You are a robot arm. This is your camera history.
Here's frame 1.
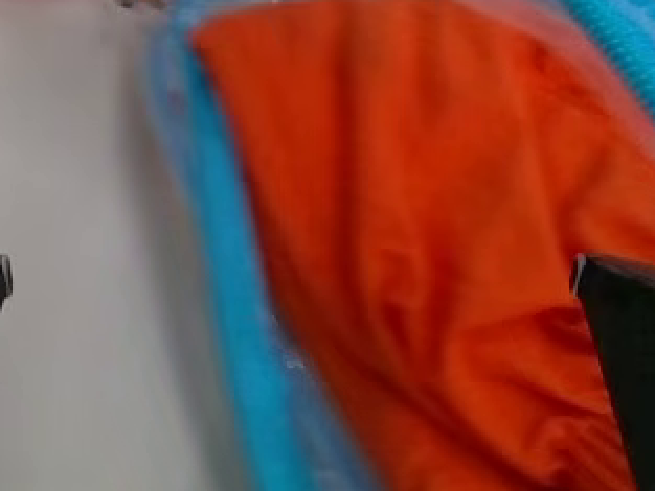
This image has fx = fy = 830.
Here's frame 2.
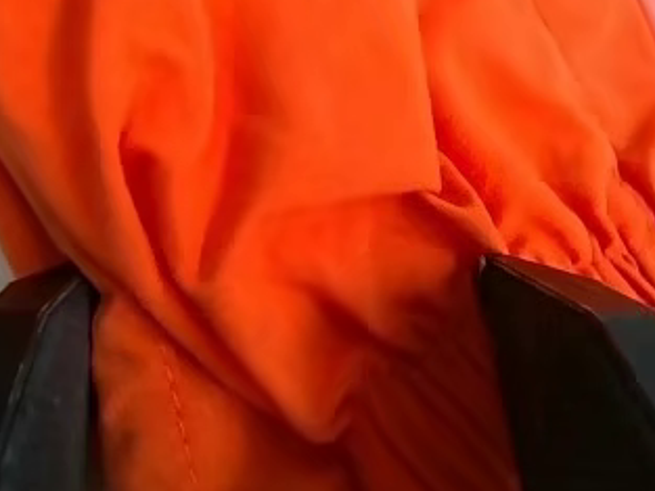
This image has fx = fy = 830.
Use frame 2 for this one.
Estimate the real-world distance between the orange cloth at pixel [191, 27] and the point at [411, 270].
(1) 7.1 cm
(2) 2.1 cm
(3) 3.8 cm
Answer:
3
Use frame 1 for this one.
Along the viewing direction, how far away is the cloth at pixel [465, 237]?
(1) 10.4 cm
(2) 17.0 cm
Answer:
2
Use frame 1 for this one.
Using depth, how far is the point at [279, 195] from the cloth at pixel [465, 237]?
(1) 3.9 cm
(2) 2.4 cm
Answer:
1
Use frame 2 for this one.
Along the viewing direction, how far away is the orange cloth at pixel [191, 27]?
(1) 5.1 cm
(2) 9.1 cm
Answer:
2
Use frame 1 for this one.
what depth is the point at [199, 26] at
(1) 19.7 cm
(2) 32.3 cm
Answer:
1
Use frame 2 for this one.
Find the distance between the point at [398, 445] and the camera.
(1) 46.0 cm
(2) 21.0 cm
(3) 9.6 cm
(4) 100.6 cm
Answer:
3
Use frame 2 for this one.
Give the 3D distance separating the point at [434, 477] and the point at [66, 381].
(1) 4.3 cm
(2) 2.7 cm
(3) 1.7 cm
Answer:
1
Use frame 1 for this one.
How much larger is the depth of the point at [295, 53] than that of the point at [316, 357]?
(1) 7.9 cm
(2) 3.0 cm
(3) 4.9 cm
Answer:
2
